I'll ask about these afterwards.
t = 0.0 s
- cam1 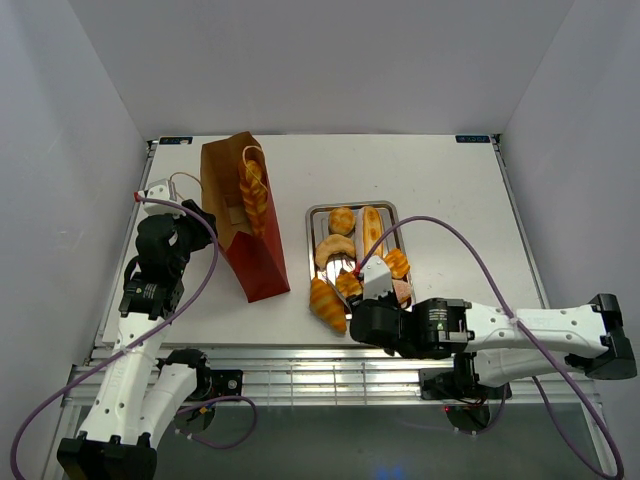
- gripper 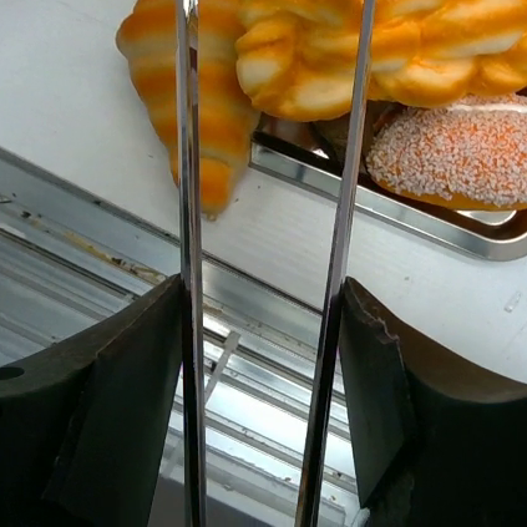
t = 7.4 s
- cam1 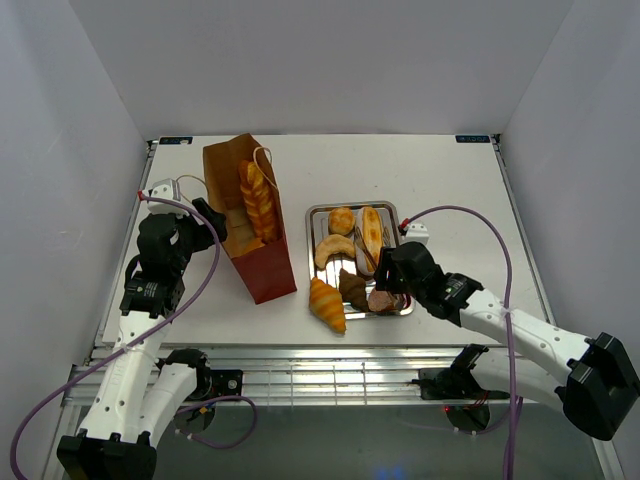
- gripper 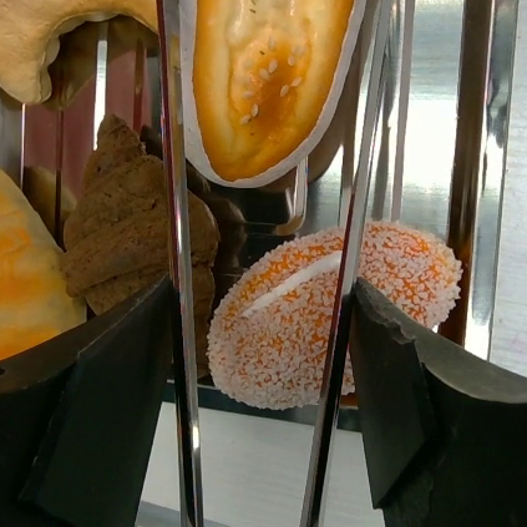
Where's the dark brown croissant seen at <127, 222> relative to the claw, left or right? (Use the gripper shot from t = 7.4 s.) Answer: Should be left.
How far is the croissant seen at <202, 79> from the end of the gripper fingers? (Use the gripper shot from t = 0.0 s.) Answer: Approximately 13.0 centimeters.
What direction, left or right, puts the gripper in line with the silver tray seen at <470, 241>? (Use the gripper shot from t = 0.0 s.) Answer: Pretty sure it's right.
